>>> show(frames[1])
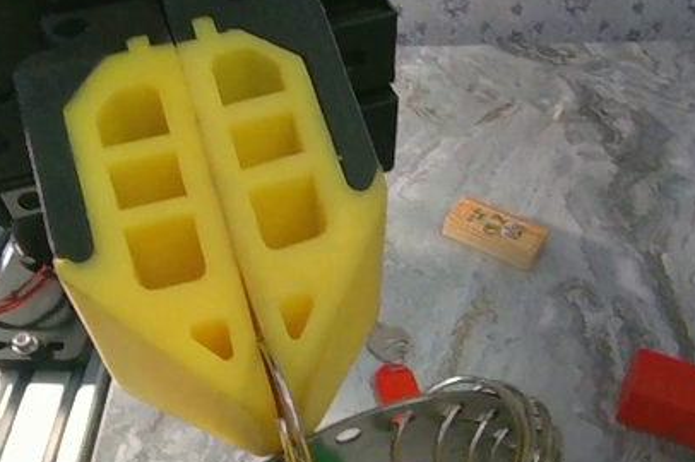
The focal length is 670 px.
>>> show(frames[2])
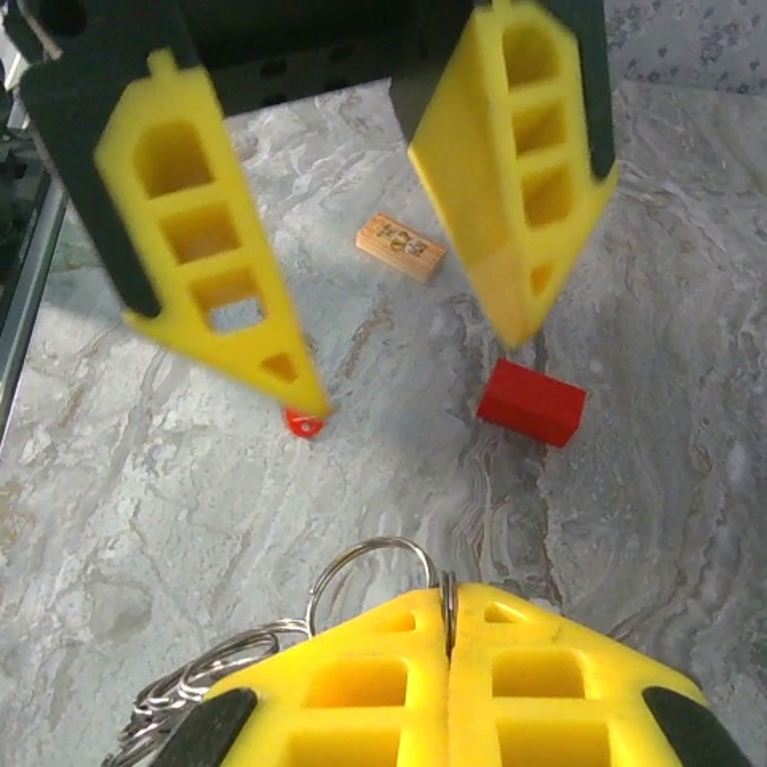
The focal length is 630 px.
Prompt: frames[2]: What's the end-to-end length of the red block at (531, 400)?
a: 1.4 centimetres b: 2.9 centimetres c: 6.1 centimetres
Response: c: 6.1 centimetres

